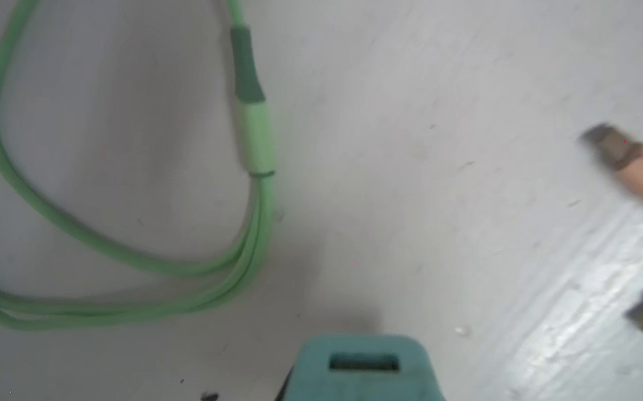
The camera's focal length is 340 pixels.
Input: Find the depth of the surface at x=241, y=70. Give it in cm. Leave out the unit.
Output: 11.1
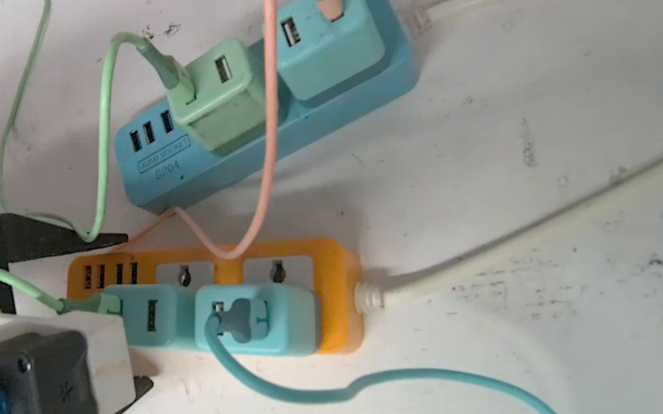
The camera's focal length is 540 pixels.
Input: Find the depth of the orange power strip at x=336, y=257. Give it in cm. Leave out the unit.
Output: 24.5
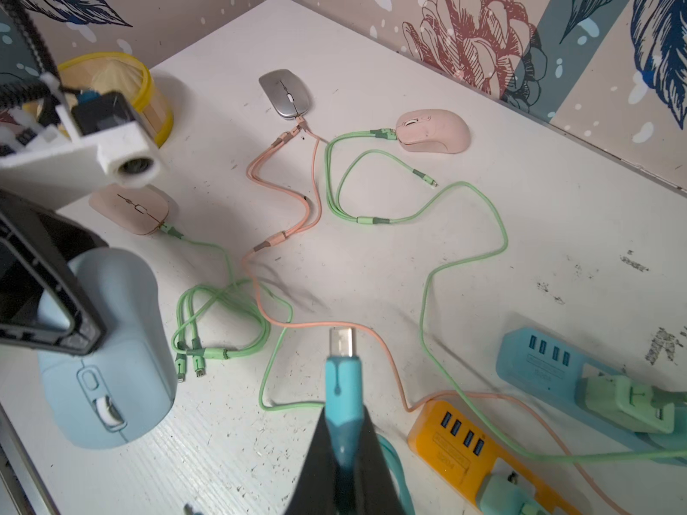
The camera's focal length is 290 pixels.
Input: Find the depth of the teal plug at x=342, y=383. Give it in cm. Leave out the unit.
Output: 7.5
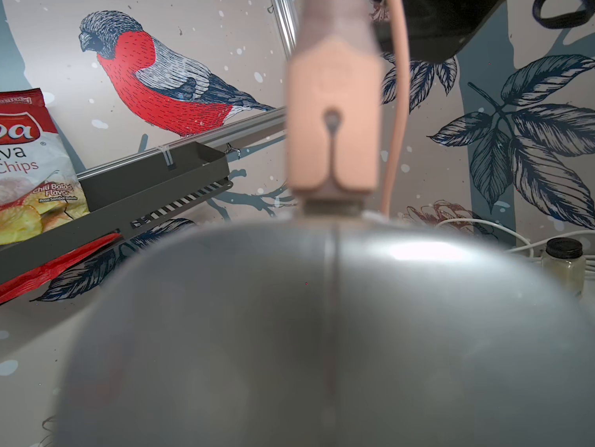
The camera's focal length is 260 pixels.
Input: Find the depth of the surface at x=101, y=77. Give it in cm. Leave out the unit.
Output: 50.7
